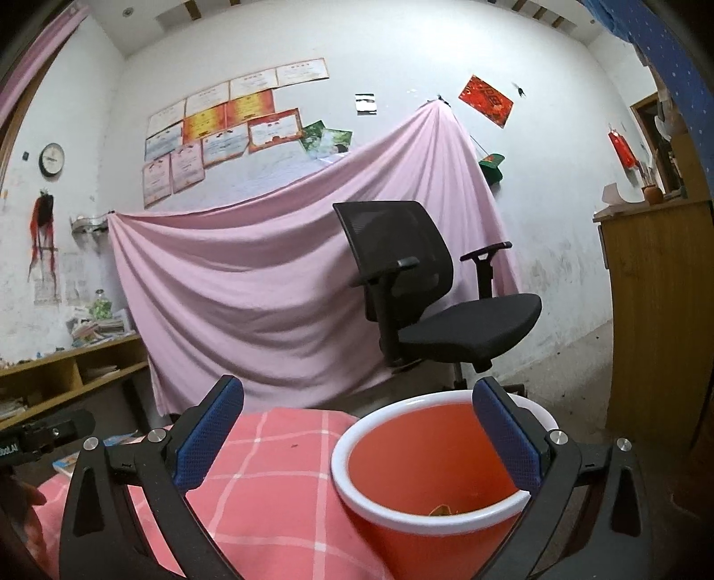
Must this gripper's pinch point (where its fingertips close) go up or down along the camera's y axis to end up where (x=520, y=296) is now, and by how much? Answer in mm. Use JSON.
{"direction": "up", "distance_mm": 42}

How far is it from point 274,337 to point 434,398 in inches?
32.73

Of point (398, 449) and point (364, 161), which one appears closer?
point (398, 449)

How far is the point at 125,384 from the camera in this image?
106.6cm

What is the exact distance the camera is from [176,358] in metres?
1.024

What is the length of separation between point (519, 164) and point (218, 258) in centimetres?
166.7

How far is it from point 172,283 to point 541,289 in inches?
73.40

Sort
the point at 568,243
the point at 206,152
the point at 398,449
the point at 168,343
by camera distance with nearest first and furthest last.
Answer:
the point at 398,449 → the point at 168,343 → the point at 206,152 → the point at 568,243

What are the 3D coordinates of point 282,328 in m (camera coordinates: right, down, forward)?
(-0.295, 0.127, 1.103)

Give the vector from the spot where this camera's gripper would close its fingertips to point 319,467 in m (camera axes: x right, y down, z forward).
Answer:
(-0.041, 0.161, 0.144)

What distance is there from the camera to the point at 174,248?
3.480 ft

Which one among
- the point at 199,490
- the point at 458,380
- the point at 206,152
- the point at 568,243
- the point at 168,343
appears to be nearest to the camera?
the point at 199,490

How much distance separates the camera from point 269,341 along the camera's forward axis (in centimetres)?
109.9

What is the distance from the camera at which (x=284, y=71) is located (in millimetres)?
1132

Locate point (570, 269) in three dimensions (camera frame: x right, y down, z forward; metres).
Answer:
(1.305, -0.171, 1.271)

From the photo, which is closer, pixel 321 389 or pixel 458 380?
pixel 458 380

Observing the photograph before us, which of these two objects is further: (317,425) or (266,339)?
(266,339)

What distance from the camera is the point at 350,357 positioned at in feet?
3.731

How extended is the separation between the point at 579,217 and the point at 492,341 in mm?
1477

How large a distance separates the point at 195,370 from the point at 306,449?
98.2 cm

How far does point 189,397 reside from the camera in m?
1.006

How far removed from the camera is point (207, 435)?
74 mm

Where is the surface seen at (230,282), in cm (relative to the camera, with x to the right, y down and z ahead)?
(-53.0, -6.8, 109.0)

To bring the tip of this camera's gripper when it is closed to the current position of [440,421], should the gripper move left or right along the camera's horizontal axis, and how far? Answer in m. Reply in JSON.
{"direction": "right", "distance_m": 0.135}

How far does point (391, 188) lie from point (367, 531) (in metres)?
1.218

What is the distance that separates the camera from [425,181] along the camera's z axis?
116.4 centimetres

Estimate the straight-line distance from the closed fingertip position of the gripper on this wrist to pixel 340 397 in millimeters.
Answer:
1070
